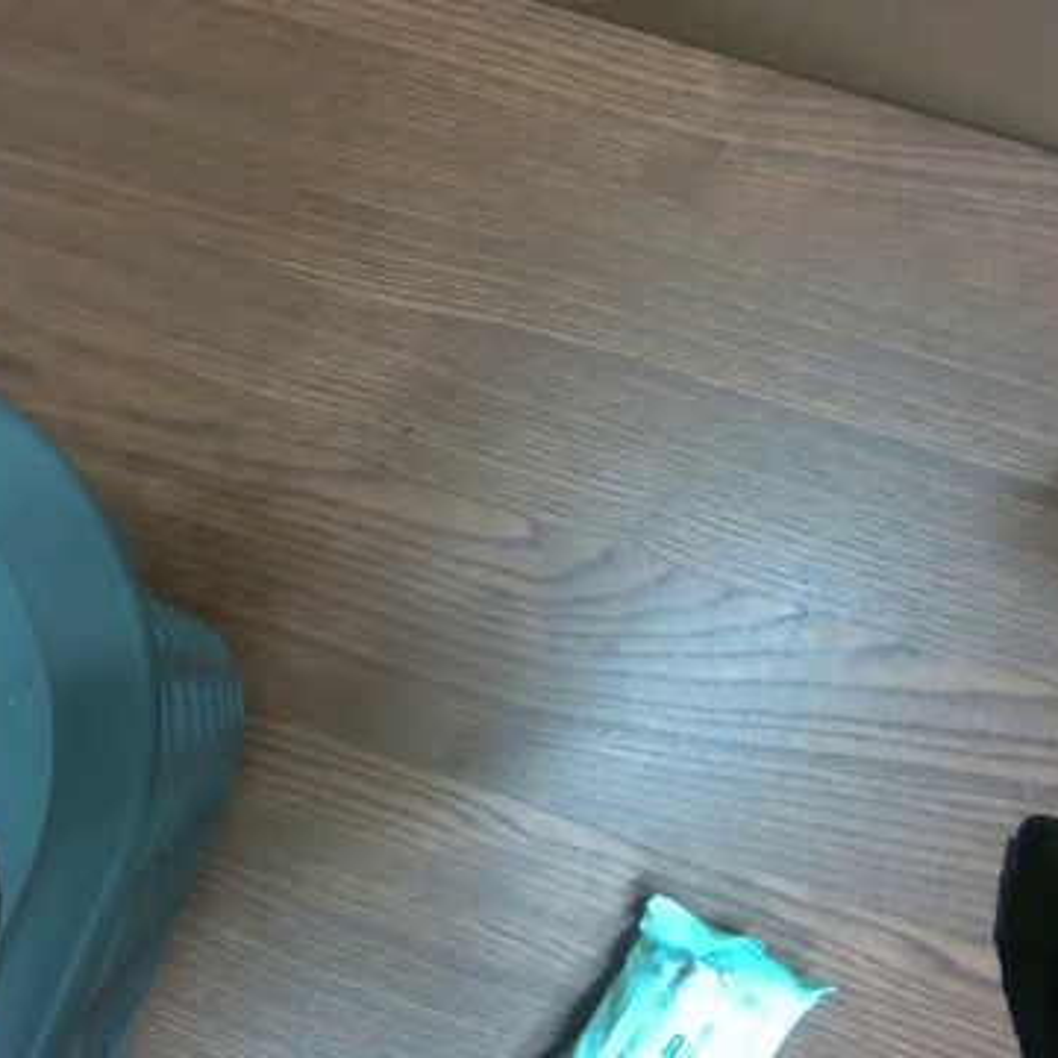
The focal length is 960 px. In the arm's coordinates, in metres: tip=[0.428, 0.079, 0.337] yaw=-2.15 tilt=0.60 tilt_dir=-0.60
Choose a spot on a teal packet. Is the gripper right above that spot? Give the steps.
Teal packet: pixel (703, 1000)
Where the gripper would land: (468, 717)
Offset right in the image ≈ 0.096 m
Offset up in the image ≈ -0.112 m
Image right, in the arm's axes = (cos(yaw), sin(yaw)) = (cos(-2.15), sin(-2.15)) = (-0.547, -0.837)
Image up, in the arm's axes = (-sin(yaw), cos(yaw)) = (0.837, -0.547)
Move = offset right × image right + offset up × image up = 0.096 × (-0.547, -0.837) + (-0.112) × (0.837, -0.547) = (-0.146, -0.019) m
New position = tip + move = (0.428, 0.079) + (-0.146, -0.019) = (0.282, 0.060) m
Length of the move = √((-0.146)² + (-0.019)²) = 0.147 m
Lined up (within 0.02 m)? 0.147 ≥ 0.02, so no
